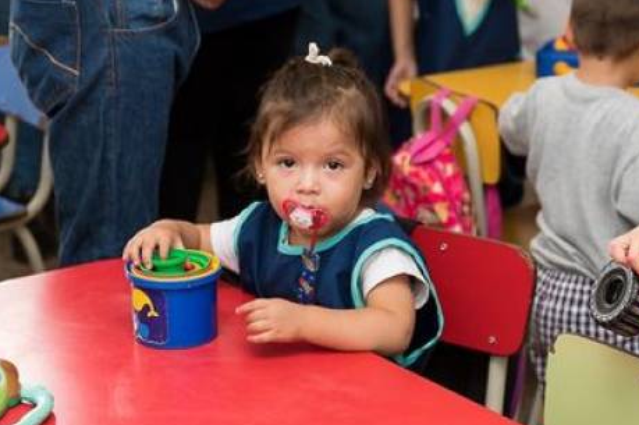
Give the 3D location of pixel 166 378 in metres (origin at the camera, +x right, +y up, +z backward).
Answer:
(-0.19, -0.20, -1.72)

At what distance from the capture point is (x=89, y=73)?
2361 millimetres

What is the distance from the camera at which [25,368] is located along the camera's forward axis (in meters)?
1.75

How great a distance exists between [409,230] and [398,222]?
0.04 metres

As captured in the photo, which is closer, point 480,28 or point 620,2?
point 620,2

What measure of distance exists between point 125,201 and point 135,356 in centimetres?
69

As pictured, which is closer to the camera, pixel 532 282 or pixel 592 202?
pixel 532 282

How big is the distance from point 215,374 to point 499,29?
228 centimetres

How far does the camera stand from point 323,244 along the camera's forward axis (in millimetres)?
2063

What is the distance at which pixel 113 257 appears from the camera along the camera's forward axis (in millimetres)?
2457

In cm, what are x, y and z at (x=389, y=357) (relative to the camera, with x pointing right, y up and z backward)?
(10, -20, -197)

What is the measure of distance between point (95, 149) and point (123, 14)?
0.78ft

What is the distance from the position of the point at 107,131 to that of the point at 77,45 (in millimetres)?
154

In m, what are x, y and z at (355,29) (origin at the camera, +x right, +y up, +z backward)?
(0.11, 0.55, -4.22)

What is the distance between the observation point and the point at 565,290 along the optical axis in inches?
105

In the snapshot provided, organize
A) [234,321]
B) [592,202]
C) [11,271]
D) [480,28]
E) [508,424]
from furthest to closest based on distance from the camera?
[11,271] > [480,28] > [592,202] > [234,321] > [508,424]

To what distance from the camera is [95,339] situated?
1.84m

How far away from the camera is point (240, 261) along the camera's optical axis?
2158mm

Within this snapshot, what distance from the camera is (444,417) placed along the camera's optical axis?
1583mm

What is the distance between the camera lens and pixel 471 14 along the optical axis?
382 cm

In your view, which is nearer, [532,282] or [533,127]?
[532,282]

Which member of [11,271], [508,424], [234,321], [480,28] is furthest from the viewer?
[11,271]

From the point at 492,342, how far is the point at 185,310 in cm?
53
